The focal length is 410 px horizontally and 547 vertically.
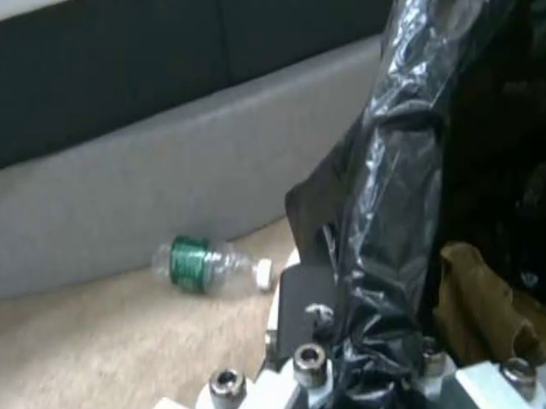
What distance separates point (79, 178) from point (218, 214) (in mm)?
199

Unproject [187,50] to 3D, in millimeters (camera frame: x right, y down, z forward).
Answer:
(-113, -151, 563)

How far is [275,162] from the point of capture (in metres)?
0.655

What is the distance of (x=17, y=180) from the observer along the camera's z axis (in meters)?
0.551

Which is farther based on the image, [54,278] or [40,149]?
[54,278]

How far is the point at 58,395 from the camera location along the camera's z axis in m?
0.486

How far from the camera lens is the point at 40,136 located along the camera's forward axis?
0.534 m

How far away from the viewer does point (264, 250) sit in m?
0.651

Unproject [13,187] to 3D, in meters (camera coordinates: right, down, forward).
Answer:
(-0.341, -0.016, 0.552)

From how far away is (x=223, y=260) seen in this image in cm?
57.2

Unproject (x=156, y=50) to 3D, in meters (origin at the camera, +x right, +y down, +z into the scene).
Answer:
(-0.150, -0.147, 0.546)

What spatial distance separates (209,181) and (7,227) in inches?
11.00

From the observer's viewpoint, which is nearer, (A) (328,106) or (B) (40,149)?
(B) (40,149)

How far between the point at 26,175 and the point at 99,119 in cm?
11.1

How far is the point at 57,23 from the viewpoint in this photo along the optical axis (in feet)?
1.618

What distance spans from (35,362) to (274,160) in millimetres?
388

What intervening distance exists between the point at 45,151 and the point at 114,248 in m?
0.145

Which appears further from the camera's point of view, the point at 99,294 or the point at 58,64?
the point at 99,294

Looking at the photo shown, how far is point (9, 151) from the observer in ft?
1.729

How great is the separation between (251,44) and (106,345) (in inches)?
14.26

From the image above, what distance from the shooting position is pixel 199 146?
0.597 m
